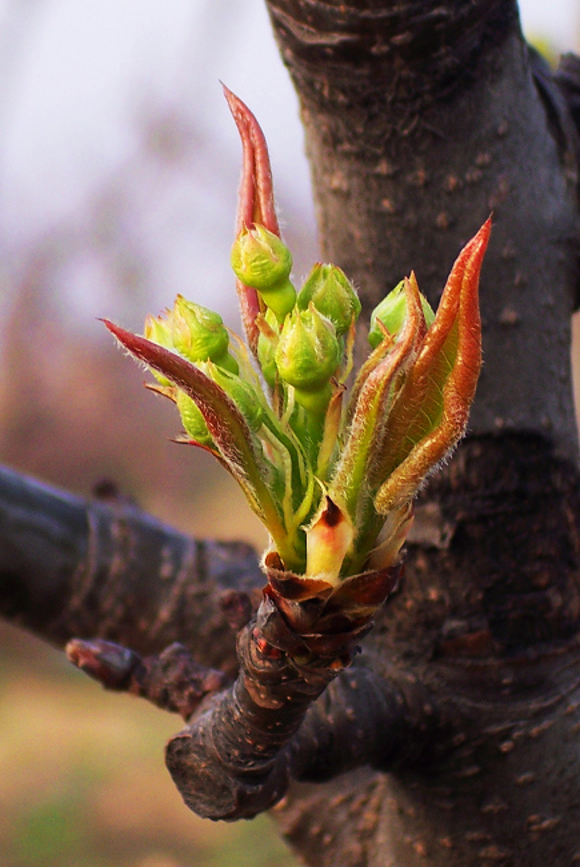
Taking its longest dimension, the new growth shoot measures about 3.7 cm.
